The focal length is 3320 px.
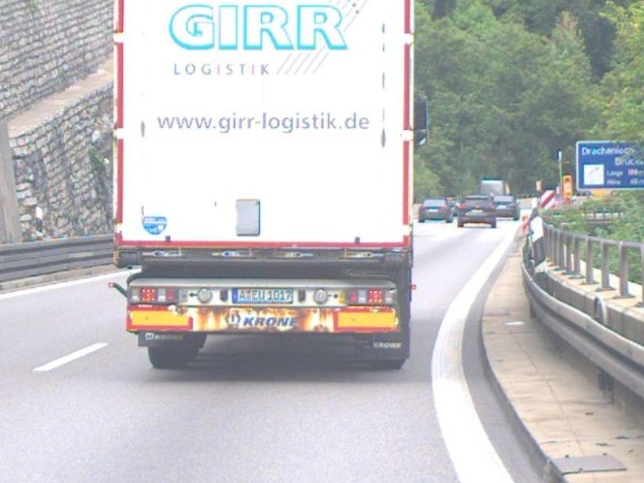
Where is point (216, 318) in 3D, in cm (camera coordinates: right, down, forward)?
(-87, 63, 2756)

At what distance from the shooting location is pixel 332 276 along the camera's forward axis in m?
31.1

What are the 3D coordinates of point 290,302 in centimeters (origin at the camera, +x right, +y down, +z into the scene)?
(-26, 50, 2776)

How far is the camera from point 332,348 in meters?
29.3

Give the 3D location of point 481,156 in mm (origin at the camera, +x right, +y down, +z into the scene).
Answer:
(1308, -691, 27376)

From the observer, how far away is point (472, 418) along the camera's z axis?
2415 centimetres

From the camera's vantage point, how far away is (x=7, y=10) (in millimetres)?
69425

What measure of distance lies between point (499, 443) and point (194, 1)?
692 centimetres

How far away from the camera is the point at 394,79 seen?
27330 millimetres

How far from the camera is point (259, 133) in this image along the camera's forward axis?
27.4m

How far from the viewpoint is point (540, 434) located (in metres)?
22.8

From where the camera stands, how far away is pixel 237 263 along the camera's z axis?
27.5 metres

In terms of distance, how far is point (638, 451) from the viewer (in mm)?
19001
